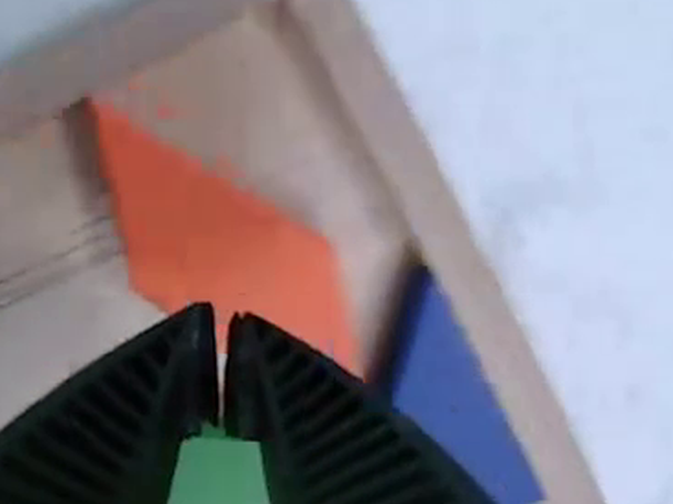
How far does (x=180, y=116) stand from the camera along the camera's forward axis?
144 mm

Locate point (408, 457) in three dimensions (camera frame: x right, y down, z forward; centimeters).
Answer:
(0.8, 2.4, 9.9)

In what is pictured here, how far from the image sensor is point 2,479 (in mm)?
90

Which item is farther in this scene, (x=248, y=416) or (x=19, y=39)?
(x=19, y=39)

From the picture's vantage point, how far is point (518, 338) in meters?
0.159

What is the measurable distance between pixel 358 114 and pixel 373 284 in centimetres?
3.2

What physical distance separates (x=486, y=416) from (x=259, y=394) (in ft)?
0.206

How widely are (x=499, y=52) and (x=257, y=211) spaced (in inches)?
2.06

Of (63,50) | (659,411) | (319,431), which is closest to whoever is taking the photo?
(319,431)

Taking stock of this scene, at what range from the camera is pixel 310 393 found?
0.110m

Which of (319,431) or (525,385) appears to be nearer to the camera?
(319,431)

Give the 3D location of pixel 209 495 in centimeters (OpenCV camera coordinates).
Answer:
(-2.1, 4.1, 13.9)

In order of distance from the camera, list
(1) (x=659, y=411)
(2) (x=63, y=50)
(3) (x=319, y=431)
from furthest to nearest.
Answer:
(1) (x=659, y=411), (2) (x=63, y=50), (3) (x=319, y=431)

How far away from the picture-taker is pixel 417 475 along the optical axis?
9.6cm

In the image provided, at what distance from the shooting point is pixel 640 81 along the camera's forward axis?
15.8cm

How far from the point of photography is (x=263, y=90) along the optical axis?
14.4cm

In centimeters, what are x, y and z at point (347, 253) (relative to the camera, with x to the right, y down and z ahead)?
(0.2, 0.0, 15.3)

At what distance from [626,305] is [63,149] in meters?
0.109

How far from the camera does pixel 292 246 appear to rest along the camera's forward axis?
15.1 cm

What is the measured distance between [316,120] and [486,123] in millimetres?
32

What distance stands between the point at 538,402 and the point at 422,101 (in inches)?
2.40

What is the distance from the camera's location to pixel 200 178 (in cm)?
14.7

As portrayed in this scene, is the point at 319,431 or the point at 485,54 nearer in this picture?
the point at 319,431
